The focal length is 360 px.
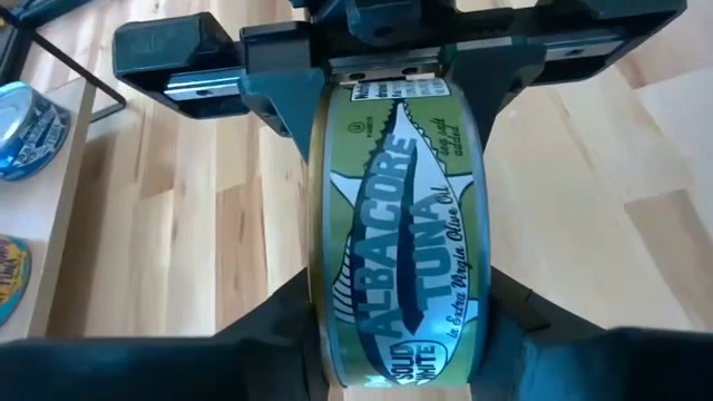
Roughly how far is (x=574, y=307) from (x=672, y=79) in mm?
155

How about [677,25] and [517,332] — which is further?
[677,25]

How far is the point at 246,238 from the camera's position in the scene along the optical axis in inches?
10.71

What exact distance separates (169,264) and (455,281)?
0.274m

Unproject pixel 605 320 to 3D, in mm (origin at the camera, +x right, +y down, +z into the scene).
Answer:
(126, 59, 183)

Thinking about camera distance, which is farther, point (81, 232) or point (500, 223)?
point (81, 232)

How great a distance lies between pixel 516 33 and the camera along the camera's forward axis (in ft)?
0.393

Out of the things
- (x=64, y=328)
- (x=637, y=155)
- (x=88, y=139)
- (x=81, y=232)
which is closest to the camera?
(x=637, y=155)

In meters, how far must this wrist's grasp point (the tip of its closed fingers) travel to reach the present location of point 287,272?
0.155

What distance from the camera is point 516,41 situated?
4.37 inches

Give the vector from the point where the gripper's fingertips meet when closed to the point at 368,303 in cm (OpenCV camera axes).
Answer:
(-0.8, 0.1, -3.6)

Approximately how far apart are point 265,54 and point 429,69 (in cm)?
5.7

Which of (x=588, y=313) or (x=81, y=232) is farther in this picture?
(x=81, y=232)

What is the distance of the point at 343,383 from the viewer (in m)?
0.083

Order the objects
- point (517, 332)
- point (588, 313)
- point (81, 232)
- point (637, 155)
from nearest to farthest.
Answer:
point (517, 332)
point (588, 313)
point (637, 155)
point (81, 232)

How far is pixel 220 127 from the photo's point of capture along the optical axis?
1.078 ft

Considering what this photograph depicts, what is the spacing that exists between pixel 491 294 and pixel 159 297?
276 millimetres

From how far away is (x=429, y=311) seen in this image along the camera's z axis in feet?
0.241

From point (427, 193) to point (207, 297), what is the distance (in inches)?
9.29

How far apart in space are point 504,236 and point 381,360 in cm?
16.0

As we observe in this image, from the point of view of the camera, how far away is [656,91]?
21.8 cm

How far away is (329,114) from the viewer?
0.281ft

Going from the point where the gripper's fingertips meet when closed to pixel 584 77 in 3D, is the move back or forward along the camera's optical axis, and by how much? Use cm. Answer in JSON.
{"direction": "forward", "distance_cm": 4.4}

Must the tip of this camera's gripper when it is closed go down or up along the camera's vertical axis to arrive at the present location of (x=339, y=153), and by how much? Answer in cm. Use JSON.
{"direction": "up", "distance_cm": 3.0}

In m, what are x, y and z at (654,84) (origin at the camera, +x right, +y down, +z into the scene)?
(0.182, -0.074, 0.220)

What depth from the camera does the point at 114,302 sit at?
28.9 centimetres

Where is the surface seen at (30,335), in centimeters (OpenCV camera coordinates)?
(-23.0, 9.2, 25.1)
